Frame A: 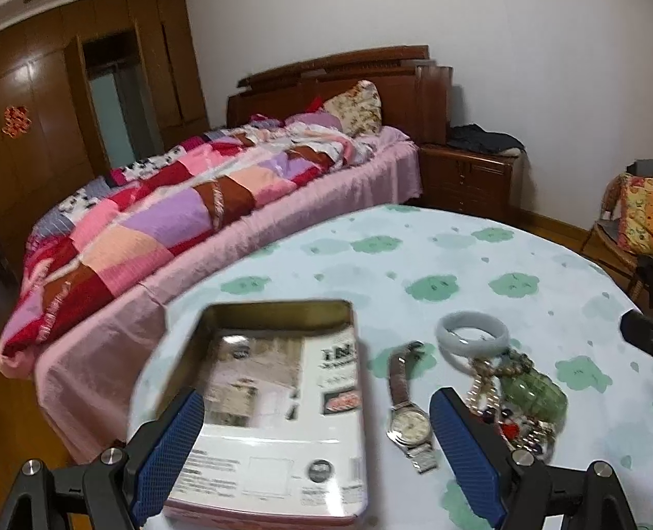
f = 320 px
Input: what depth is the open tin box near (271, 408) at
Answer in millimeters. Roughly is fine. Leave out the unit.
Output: 243
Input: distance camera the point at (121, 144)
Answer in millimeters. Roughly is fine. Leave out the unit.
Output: 3130
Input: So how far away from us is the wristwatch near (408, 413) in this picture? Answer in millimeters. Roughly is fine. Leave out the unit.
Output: 229
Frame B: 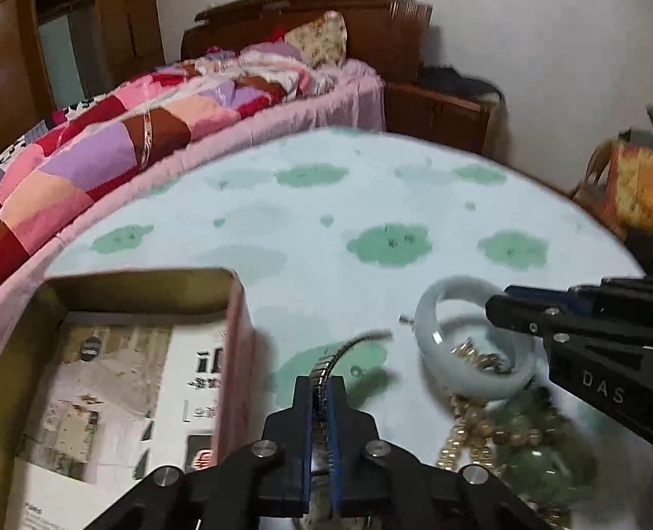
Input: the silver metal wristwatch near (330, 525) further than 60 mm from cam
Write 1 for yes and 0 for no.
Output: 1
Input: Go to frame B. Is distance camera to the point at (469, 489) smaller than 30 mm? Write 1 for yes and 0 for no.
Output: 0
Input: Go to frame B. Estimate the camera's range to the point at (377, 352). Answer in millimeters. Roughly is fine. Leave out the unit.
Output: 172
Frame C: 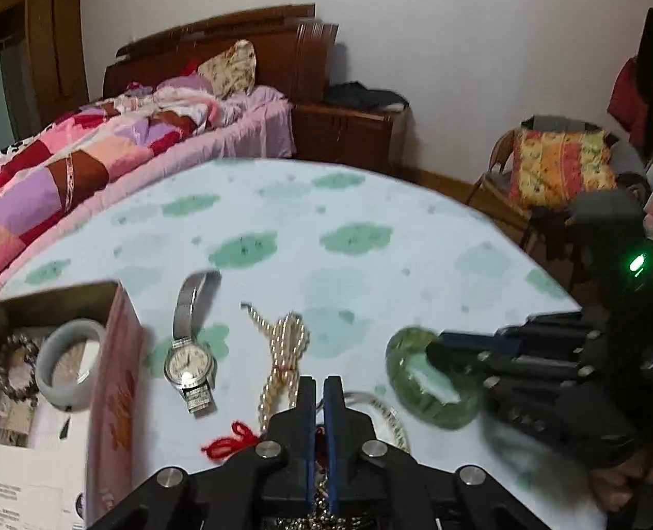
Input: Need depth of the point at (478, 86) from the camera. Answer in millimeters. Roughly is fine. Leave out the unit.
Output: 1427
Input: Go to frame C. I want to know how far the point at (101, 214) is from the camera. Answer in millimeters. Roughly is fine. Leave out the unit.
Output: 339
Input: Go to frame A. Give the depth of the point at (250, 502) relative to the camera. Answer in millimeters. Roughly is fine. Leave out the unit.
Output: 167
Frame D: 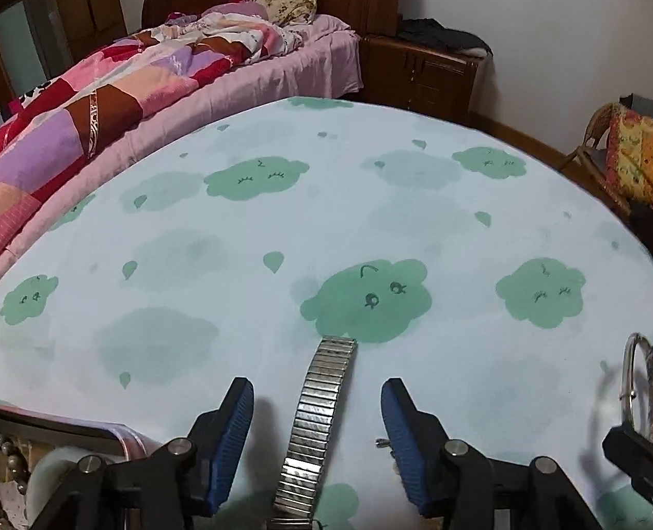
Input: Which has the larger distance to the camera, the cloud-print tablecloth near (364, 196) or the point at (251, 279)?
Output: cloud-print tablecloth near (364, 196)
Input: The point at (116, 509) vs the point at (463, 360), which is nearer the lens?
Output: point at (116, 509)
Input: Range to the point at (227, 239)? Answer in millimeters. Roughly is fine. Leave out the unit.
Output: 180
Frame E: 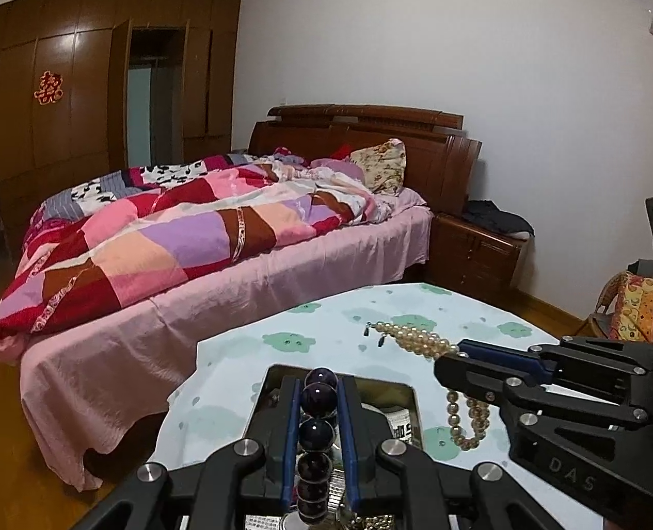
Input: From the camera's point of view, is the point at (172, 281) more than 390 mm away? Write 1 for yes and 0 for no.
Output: 1
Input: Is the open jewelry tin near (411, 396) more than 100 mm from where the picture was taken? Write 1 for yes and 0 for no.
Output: 1
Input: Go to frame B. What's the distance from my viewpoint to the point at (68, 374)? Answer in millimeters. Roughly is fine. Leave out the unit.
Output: 144
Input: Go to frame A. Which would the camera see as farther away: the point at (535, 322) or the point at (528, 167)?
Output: point at (528, 167)
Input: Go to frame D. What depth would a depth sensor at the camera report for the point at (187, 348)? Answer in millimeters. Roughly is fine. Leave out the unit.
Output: 141
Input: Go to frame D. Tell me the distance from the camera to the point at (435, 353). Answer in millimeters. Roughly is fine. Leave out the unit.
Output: 138
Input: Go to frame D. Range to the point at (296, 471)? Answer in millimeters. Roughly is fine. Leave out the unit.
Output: 104
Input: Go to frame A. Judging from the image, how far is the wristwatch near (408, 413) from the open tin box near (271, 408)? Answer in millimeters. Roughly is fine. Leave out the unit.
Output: 113
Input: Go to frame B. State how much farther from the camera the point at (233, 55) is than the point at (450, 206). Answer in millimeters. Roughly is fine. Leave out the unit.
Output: 1376
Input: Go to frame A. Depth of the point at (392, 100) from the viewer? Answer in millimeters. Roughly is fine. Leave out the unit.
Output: 1699
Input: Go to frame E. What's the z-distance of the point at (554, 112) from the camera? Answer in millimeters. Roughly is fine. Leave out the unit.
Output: 1365
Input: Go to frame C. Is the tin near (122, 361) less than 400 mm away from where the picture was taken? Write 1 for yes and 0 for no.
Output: 1
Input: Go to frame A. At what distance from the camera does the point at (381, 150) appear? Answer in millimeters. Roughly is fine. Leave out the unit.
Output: 1573
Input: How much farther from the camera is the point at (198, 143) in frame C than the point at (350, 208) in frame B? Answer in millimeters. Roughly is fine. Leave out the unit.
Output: 811
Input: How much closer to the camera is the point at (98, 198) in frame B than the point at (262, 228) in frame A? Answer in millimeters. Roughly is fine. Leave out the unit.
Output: 379
